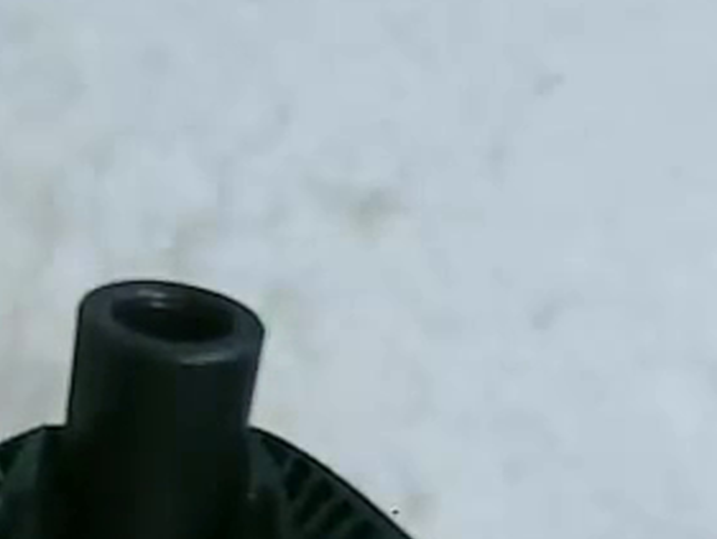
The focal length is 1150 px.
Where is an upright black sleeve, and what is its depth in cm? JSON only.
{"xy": [156, 445], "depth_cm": 11.8}
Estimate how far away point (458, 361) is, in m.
0.239
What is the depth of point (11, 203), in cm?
23.7
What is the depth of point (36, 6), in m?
0.265
